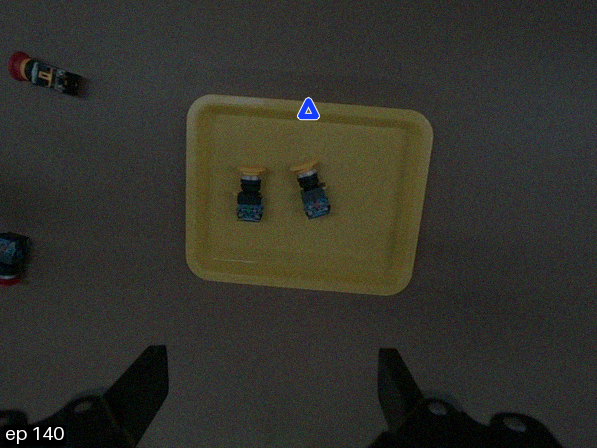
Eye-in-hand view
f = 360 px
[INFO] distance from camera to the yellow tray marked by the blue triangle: 47.8 cm
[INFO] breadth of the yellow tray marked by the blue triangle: 33.5 cm
